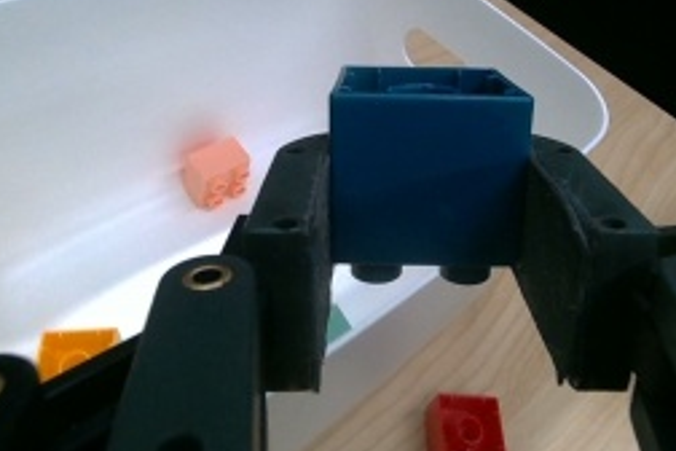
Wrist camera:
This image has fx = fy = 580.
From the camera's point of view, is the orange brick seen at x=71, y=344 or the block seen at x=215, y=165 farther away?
That's the block.
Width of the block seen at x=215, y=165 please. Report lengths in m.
Something like 0.041 metres.
